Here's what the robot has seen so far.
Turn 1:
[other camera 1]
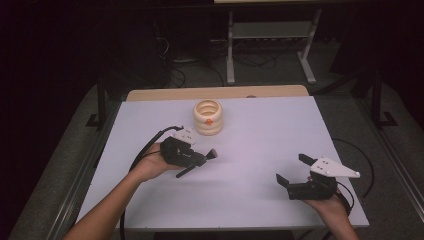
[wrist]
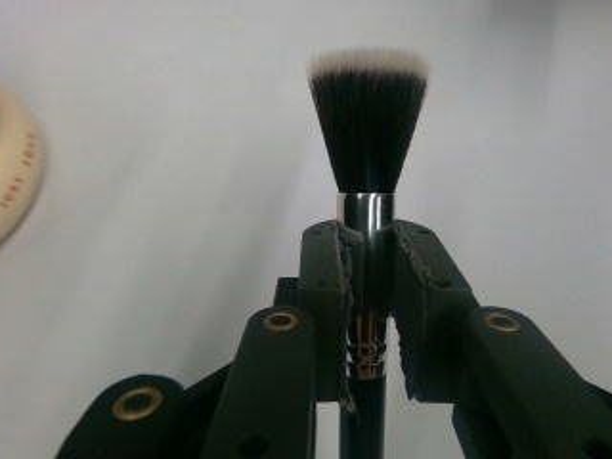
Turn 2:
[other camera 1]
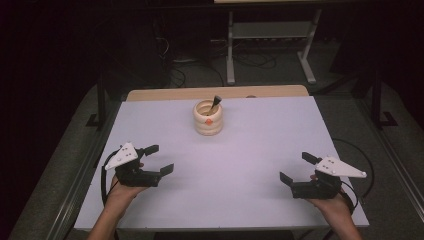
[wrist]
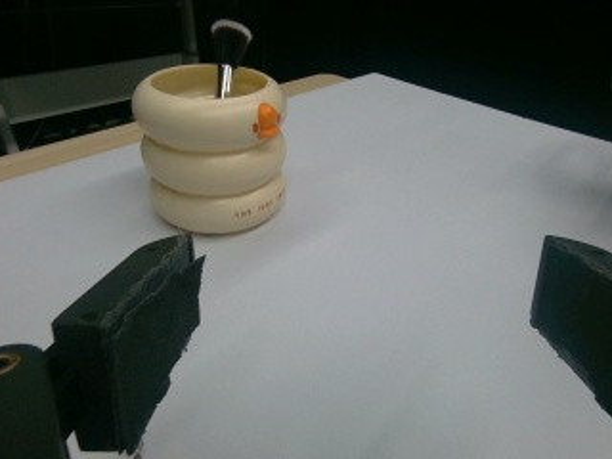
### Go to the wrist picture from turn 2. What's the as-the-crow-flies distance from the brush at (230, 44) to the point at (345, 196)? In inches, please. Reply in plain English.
About 5.9 inches.

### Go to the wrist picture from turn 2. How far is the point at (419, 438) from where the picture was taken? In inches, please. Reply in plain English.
The camera is 7.6 inches from the point at (419, 438).

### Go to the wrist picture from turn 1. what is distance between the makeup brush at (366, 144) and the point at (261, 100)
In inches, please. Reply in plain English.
Approximately 6.3 inches.

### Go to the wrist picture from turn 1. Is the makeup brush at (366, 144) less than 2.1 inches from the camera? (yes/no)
No.

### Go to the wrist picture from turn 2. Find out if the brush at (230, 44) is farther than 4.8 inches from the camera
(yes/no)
Yes.

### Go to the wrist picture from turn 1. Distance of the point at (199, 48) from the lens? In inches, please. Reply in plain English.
About 9.4 inches from the camera.

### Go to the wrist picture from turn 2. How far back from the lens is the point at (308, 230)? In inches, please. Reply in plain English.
It's about 12.6 inches away.

